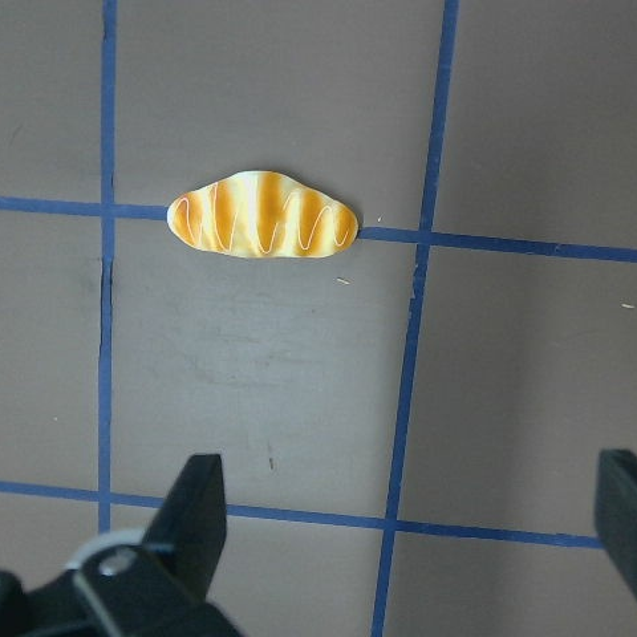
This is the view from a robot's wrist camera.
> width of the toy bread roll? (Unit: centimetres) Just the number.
5.9
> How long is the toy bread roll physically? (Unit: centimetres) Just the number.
13.2
